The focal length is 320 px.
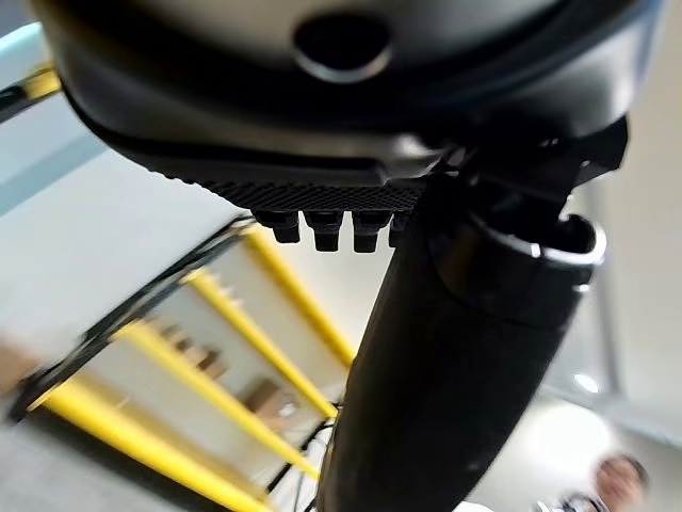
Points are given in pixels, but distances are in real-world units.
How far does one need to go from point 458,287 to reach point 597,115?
41 millimetres

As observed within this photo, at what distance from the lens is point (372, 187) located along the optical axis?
0.082 meters

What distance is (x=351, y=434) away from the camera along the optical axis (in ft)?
0.326

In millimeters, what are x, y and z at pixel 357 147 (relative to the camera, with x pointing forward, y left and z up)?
(65, 0, 24)

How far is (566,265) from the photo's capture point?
66mm

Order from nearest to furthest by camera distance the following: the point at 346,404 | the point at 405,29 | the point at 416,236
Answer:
1. the point at 405,29
2. the point at 416,236
3. the point at 346,404

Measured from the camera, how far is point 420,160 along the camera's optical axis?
65 mm

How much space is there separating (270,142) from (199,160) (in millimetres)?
18

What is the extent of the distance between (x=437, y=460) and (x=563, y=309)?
5.4cm

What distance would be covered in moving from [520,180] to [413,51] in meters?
0.031

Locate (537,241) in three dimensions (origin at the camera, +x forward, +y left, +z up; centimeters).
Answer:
(6.7, -3.8, 0.6)

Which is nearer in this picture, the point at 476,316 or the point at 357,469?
the point at 476,316

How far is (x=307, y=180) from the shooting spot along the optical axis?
0.074 m

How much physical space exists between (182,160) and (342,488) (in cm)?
11.1

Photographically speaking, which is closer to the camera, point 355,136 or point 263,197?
point 355,136

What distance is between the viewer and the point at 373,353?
88mm

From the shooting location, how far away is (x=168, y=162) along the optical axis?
0.246 feet

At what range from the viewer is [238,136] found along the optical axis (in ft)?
0.215

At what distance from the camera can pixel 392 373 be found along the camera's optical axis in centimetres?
8.2

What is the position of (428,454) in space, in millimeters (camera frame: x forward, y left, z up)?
(90, -20, -52)

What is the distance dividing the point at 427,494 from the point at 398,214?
0.107 metres

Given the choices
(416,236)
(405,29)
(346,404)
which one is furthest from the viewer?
(346,404)
